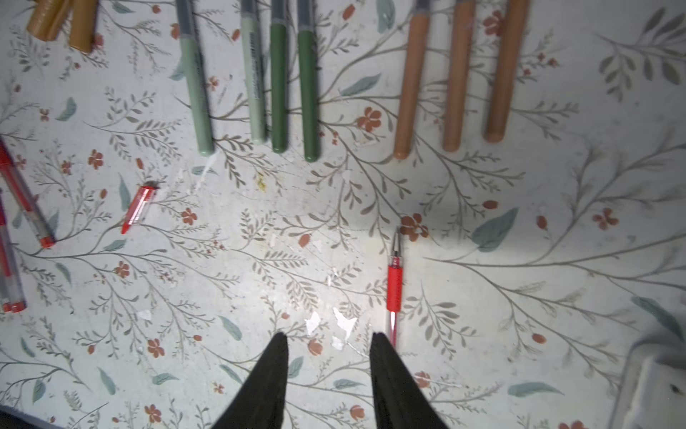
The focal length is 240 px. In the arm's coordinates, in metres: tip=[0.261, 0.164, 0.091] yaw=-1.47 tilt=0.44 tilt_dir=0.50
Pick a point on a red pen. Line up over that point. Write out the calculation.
Red pen: at (48, 240)
Where the gripper would land: (354, 276)
Gap right in the picture ≈ -0.294 m
Gap up in the picture ≈ 0.012 m
Picture right, in the arm's axes = (cos(yaw), sin(yaw)) = (cos(-1.47), sin(-1.47)) = (0.101, -0.995)
Picture up, in the arm's axes = (-sin(yaw), cos(yaw)) = (0.995, 0.101)
Move = gap right × picture right + gap up × picture up = -0.294 × (0.101, -0.995) + 0.012 × (0.995, 0.101) = (-0.018, 0.294) m
Goal = tip + move = (0.261, 0.164) + (-0.018, 0.294) = (0.243, 0.458) m
Distance to move = √((-0.018)² + 0.294²) = 0.295 m
Lined up already (within 0.02 m)? 0.295 ≥ 0.02, so no
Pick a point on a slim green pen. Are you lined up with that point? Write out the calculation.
Slim green pen: at (251, 85)
Where the gripper would land: (354, 276)
Gap right in the picture ≈ -0.076 m
Gap up in the picture ≈ 0.129 m
Picture right, in the arm's axes = (cos(yaw), sin(yaw)) = (cos(-1.47), sin(-1.47)) = (0.101, -0.995)
Picture up, in the arm's axes = (-sin(yaw), cos(yaw)) = (0.995, 0.101)
Move = gap right × picture right + gap up × picture up = -0.076 × (0.101, -0.995) + 0.129 × (0.995, 0.101) = (0.121, 0.089) m
Goal = tip + move = (0.261, 0.164) + (0.121, 0.089) = (0.382, 0.253) m
Distance to move = √(0.121² + 0.089²) = 0.150 m
Lined up (within 0.02 m)? 0.150 ≥ 0.02, so no
